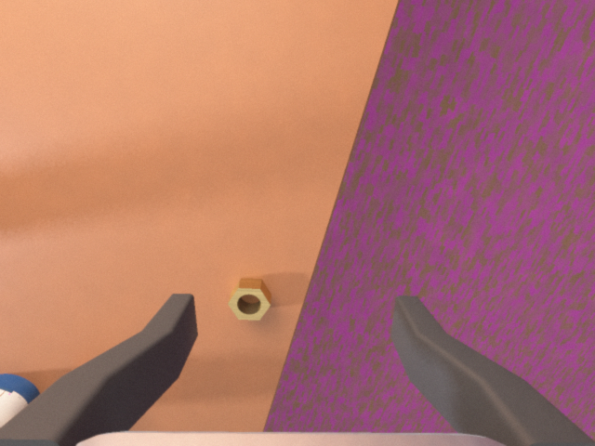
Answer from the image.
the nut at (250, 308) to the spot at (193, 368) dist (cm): 9.9
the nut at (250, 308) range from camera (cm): 29.1
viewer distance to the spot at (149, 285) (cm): 28.9
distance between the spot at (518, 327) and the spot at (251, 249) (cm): 133.6
